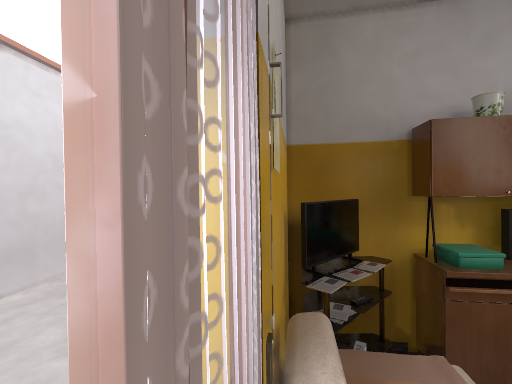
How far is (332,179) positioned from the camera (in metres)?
2.098

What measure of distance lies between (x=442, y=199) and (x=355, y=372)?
1.564 m

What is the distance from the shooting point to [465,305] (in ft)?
5.193

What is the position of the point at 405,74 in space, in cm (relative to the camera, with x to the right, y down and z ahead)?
(119.2, -93.7, 199.6)

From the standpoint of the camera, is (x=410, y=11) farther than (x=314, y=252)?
Yes

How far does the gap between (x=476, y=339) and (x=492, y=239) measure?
0.780 metres

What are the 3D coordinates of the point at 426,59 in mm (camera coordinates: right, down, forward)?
(1342, -1043, 1970)

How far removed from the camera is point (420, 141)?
185.1 centimetres

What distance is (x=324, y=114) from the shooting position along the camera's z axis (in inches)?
82.72

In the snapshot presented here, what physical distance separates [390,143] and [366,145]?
0.183 m

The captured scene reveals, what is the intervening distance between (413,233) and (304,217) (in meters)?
1.109

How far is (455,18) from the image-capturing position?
1.933 metres

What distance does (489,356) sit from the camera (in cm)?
156.5

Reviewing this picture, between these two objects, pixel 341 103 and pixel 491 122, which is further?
pixel 341 103

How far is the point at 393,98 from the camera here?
2012 mm

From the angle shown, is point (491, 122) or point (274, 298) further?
point (491, 122)

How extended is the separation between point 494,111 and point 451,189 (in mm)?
598

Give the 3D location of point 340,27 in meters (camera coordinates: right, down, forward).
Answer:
(0.699, -1.361, 2.071)

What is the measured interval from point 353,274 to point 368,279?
2.245 ft

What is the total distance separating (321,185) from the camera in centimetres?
211.3

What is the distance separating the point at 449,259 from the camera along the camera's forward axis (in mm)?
1696

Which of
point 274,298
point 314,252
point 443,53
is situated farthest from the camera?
point 443,53

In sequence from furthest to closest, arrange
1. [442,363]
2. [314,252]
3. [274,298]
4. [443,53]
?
[443,53] > [314,252] > [442,363] > [274,298]
